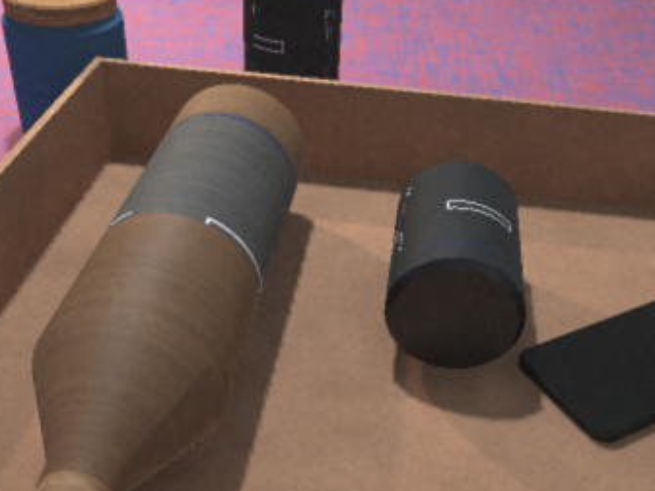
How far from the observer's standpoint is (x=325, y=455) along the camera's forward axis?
1.364ft

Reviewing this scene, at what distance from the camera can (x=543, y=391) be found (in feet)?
1.49

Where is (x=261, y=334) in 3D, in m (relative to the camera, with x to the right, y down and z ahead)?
(-0.037, 0.051, 0.489)

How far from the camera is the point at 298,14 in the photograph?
670 millimetres

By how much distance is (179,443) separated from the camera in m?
0.37

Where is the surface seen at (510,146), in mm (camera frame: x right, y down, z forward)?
(129, -70, 608)

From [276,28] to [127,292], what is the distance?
0.36 m

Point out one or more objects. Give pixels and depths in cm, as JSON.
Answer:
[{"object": "phone", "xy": [632, 365], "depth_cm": 46.5}, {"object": "bottle", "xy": [162, 311], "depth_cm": 36.9}, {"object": "can", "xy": [455, 268], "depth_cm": 42.8}]

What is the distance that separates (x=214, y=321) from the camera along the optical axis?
38.7 centimetres

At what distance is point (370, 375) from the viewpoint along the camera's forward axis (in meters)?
0.46

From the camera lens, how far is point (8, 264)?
50.3 cm

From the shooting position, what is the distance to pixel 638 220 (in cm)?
60.6
